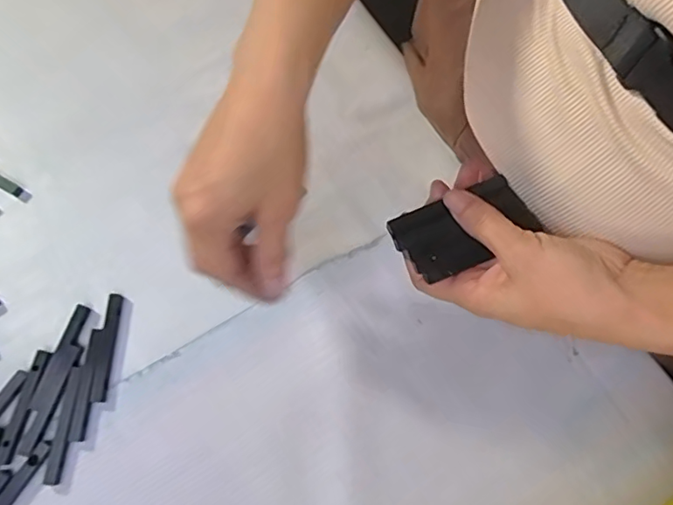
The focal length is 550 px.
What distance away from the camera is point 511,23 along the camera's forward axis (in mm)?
298

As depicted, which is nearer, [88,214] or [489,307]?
[489,307]

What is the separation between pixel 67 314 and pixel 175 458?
12.9 centimetres

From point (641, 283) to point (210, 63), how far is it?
0.367m

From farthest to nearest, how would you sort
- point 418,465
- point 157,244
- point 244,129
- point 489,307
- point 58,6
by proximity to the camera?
point 58,6, point 157,244, point 418,465, point 489,307, point 244,129

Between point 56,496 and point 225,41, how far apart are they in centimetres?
37.0

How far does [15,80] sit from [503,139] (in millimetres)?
395

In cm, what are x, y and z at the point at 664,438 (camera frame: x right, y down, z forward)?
(22.6, 12.8, 37.8)

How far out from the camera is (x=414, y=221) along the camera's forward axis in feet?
1.049

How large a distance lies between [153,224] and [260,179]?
6.86 inches

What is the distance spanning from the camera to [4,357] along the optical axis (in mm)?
387

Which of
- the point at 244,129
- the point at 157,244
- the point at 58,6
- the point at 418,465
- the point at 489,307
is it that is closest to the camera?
the point at 244,129

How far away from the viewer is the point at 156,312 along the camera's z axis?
396mm

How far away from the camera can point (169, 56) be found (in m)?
0.468

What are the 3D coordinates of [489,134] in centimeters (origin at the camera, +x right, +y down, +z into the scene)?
(8.9, -6.9, 32.0)

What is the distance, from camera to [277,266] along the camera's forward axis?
0.998ft

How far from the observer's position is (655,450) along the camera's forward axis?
377 millimetres

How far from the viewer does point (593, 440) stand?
377mm

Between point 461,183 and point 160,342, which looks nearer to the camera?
point 461,183

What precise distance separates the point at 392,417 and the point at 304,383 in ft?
0.212

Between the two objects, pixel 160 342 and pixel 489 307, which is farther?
pixel 160 342

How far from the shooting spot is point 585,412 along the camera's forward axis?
38.2 cm

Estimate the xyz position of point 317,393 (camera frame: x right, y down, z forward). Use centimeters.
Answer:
(-1.3, 9.8, 38.2)
